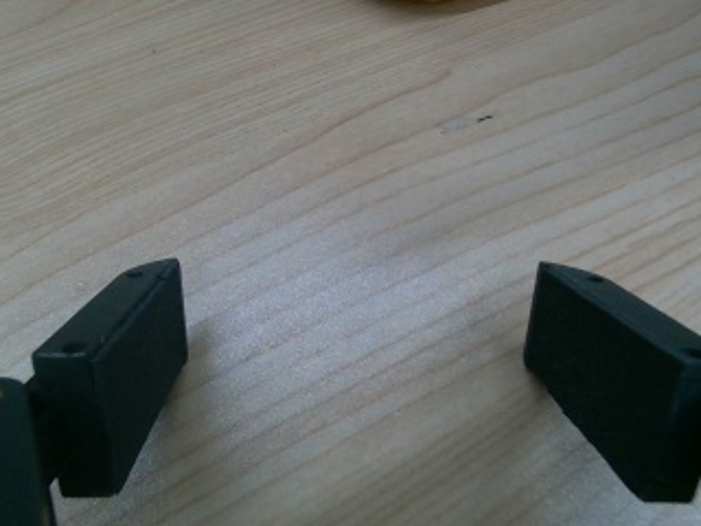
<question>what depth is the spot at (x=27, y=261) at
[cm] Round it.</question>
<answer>about 11 cm</answer>
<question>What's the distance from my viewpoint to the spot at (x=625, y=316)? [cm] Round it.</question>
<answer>about 7 cm</answer>
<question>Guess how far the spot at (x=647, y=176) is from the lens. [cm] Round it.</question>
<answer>about 13 cm</answer>
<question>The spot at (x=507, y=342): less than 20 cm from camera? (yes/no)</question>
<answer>yes</answer>
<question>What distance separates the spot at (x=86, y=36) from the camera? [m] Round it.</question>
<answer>about 0.15 m</answer>
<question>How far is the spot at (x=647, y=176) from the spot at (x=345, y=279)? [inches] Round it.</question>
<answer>about 3 in</answer>
